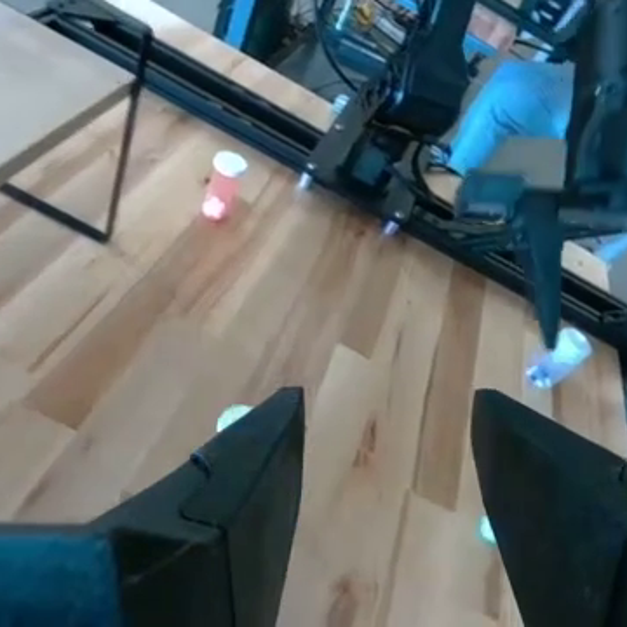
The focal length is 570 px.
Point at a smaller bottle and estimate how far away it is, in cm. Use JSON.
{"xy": [549, 368], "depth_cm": 55.5}
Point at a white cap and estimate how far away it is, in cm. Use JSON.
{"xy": [229, 162], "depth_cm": 48.6}
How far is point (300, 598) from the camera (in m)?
0.344
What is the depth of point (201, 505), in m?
0.062
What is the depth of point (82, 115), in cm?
31.3
